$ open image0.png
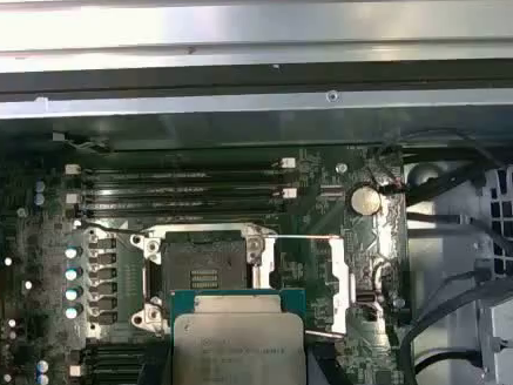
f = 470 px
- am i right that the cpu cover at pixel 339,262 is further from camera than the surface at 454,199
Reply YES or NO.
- NO
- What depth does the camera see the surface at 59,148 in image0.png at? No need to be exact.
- Somewhere near 12 inches.
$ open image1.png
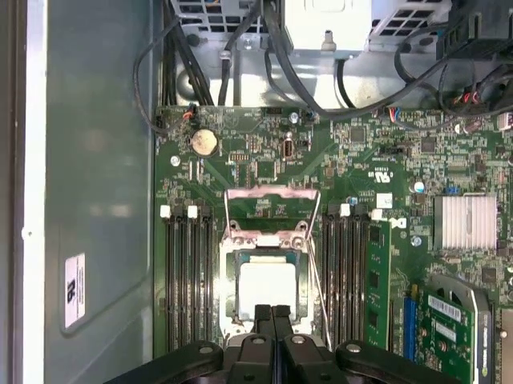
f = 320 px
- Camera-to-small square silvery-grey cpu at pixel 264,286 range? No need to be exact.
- Looks like 10 inches.
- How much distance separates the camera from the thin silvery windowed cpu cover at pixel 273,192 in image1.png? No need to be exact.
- 10 inches, roughly.
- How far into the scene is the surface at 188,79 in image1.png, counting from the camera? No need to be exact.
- About 10 inches from the camera.
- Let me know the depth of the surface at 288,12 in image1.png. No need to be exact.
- The depth is 7 inches.
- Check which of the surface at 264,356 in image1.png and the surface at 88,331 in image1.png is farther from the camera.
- It's the surface at 88,331 in image1.png.
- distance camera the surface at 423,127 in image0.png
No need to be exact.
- About 12 inches from the camera.
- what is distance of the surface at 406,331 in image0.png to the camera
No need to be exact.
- Roughly 13 inches.
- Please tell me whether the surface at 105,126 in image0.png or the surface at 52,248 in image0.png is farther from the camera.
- I'd go with the surface at 52,248 in image0.png.
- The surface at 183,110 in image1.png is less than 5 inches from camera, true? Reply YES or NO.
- NO
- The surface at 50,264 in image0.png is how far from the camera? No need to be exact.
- I'd say 12 inches.
